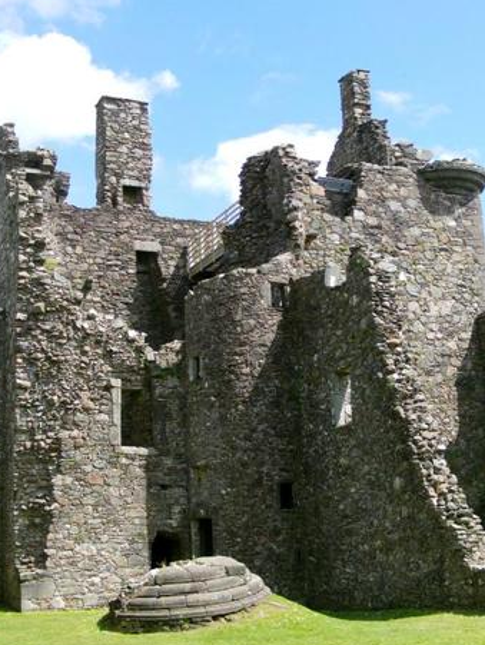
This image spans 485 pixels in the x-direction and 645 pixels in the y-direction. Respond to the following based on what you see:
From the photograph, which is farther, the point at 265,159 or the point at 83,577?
the point at 265,159

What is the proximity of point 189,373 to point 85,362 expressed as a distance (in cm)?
258

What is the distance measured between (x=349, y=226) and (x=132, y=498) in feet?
29.5

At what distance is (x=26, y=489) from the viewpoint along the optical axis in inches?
904

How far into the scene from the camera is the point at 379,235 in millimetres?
27876

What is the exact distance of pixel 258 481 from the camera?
77.3 feet

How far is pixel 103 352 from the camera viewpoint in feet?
81.8

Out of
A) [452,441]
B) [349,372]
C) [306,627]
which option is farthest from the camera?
[452,441]

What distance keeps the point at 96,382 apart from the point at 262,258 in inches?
212

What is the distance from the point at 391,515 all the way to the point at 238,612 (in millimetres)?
4000

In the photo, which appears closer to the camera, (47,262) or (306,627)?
(306,627)

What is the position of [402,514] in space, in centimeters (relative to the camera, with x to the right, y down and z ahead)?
(306, 366, 1985)

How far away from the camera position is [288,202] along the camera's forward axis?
2618 centimetres

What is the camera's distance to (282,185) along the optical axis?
26.6 metres

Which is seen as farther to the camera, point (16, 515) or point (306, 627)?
point (16, 515)

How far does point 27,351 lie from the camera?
23.7 metres

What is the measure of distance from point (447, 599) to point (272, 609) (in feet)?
10.2

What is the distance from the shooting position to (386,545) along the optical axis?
20.4m

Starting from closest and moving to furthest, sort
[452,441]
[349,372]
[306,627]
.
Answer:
1. [306,627]
2. [349,372]
3. [452,441]

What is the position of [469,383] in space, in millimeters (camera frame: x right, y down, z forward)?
(6037, 1632, 27572)

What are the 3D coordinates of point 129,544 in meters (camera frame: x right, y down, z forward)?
(-2.59, 5.08, 23.82)

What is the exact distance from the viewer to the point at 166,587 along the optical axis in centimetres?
1806

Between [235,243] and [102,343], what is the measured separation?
454 cm
